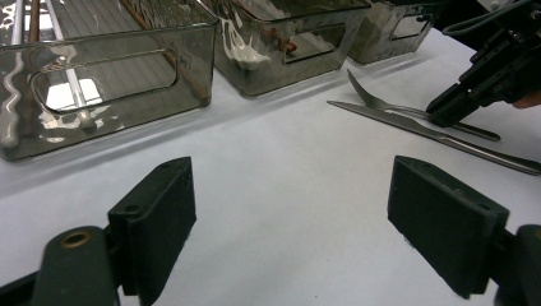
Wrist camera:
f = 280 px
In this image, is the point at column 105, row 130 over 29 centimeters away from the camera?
No
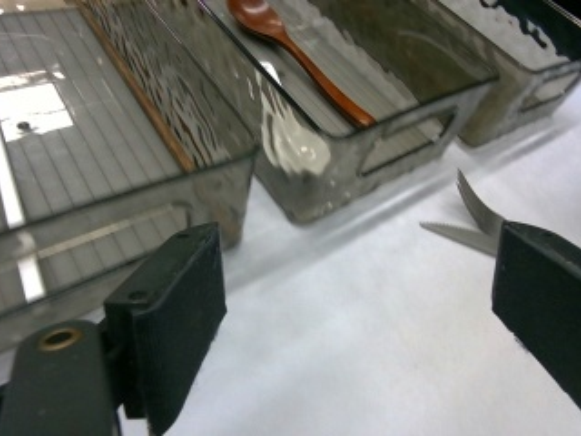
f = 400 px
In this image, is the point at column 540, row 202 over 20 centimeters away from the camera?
Yes
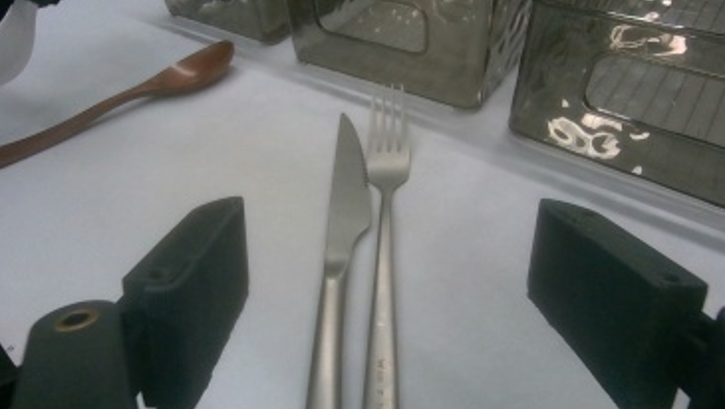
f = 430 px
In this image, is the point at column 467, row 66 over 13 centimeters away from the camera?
Yes
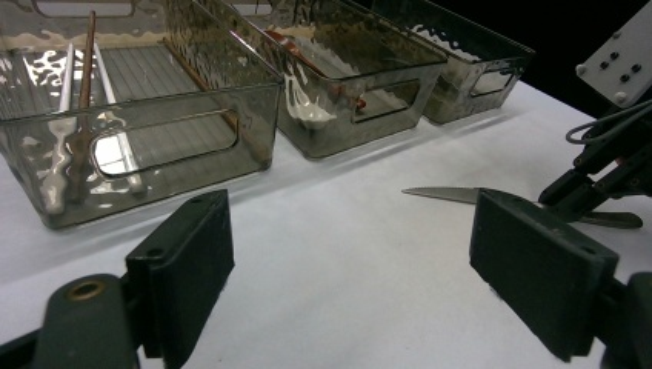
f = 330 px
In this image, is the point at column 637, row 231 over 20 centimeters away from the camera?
Yes
